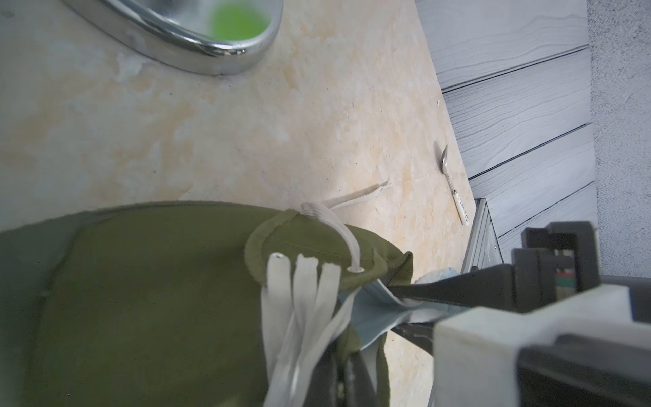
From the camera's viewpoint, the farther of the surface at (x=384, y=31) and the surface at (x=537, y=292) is the surface at (x=384, y=31).
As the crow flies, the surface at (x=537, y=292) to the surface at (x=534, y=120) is 586 mm.
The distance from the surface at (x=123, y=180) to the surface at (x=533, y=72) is 666 mm.
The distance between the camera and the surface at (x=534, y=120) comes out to 499 mm.
